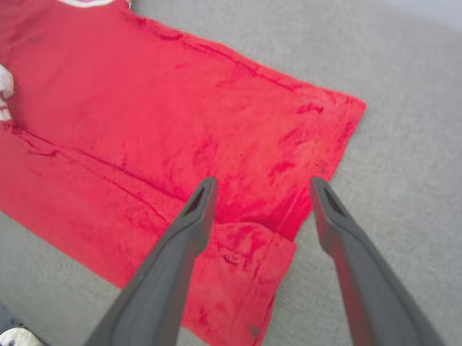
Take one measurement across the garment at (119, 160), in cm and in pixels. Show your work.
Actual span ~ 24.0 cm
Opposite edges: (76, 259), (178, 30)
Span in the image = sqrt((178 - 76)**2 + (259 - 30)**2) = 251 px
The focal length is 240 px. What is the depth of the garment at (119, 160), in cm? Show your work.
Distance = focal length * actual span / span in the image = 240 * 24.0 / 251 = 22.9 cm
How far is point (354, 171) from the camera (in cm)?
20.0
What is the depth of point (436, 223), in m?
0.19
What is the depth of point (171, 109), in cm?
21.7
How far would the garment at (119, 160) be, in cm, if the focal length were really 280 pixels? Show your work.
Distance = focal length * actual span / span in the image = 280 * 24.0 / 251 = 26.8 cm
